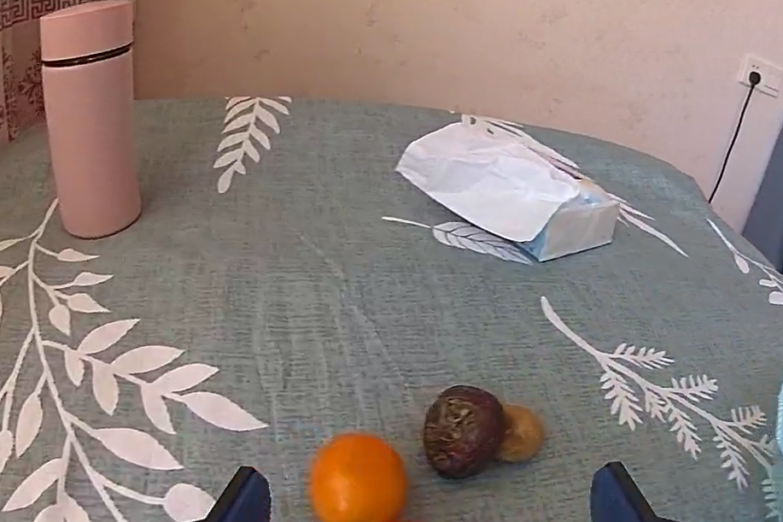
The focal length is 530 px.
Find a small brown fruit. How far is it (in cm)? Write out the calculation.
Position in the image: (522, 438)
Edge pixels: (518, 462), (525, 407)
Size in the image = √((525 - 518)² + (462 - 407)²) = 55 px
Real size ≈ 2.5 cm
Distance from the camera = focal length × real size / size in the image = 530 × 2.5 / 55 = 24.1 cm
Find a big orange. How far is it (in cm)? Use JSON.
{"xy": [357, 488], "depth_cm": 18.3}
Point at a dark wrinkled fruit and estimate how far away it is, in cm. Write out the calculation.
Position in the image: (466, 423)
Edge pixels: (441, 473), (483, 390)
Size in the image = √((483 - 441)² + (473 - 390)²) = 93 px
Real size ≈ 3.9 cm
Distance from the camera = focal length × real size / size in the image = 530 × 3.9 / 93 = 22.2 cm
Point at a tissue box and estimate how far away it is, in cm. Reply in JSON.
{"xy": [504, 187], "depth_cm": 35.8}
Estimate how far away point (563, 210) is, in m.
0.353
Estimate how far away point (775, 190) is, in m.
1.313
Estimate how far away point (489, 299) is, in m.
0.327
